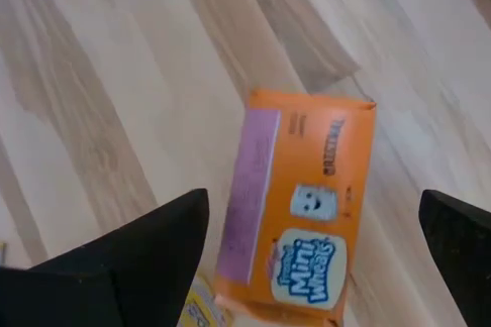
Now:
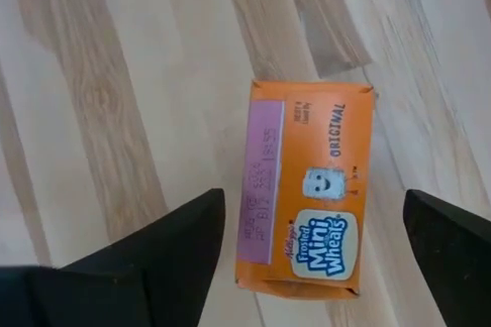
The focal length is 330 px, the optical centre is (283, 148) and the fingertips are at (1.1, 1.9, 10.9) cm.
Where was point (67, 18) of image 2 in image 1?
[59, 90]
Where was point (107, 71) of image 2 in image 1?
[103, 131]
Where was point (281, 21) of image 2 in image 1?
[260, 46]
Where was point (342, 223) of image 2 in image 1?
[330, 247]
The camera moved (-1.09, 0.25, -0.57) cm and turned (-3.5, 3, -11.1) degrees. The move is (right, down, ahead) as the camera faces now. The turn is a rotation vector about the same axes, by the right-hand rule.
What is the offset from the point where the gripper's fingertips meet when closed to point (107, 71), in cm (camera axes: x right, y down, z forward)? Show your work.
In image 1: (103, 131)
Lens distortion: small
With the camera's turn undone = (103, 131) rotated by (3.5, -3, 11.1) degrees = (87, 72)
Shift in x = 87 - 107 = -20 px
Pixels from centre = 87 - 283 = -196 px
Depth = (focal length * move right - pixels from centre * move ahead) / shift = (330 * (-1.09) - (-196) * (-0.57)) / (-20) = (-359.7 - 111.72) / (-20) = -471.42 / (-20) = 23.6 cm
Right of the camera = (x - centre x) * depth / focal length = (107 - 283) * 23.6 / 330 = -12.6 cm
Down from the camera = (y - centre y) * depth / focal length = (71 - 148) * 23.6 / 330 = -5.5 cm
From the fingertips = (right, down, depth) - fingertips = (-12.6, -5.5, 23.6) - (1.1, 1.9, 10.9) = (-13.7, -7.4, 12.7) cm
Between the fingers? no
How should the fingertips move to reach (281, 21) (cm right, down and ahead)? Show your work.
In image 1: (260, 46)
Lens distortion: small
With the camera's turn undone = (260, 46) rotated by (3.5, -3, 11.1) degrees = (265, 19)
Shift in x = 265 - 281 = -16 px
Pixels from centre = 265 - 283 = -18 px
Depth = (focal length * move right - pixels from centre * move ahead) / shift = (330 * (-1.09) - (-18) * (-0.57)) / (-16) = (-359.7 - 10.26) / (-16) = -369.96 / (-16) = 23.1 cm
Right of the camera = (x - centre x) * depth / focal length = (281 - 283) * 23.1 / 330 = -0.1 cm
Down from the camera = (y - centre y) * depth / focal length = (21 - 148) * 23.1 / 330 = -8.9 cm
From the fingertips = (right, down, depth) - fingertips = (-0.1, -8.9, 23.1) - (1.1, 1.9, 10.9) = (-1.2, -10.8, 12.2) cm
Between the fingers? no
